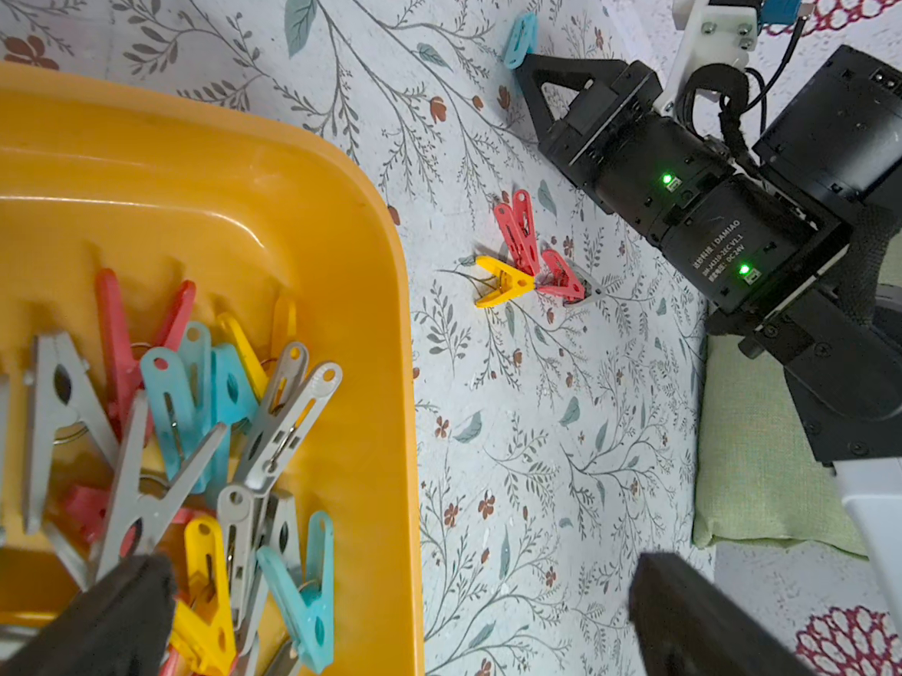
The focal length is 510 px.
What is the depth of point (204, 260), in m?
0.199
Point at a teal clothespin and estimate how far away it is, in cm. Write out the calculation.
Location: (305, 602)
Opposite edges: (271, 592), (333, 592)
Span in pixels = 333 − 271 = 62 px
True span ≈ 2.5 cm
Distance = focal length × true span / span in pixels = 510 × 2.5 / 62 = 20.6 cm
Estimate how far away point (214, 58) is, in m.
0.212
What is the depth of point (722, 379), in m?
0.637
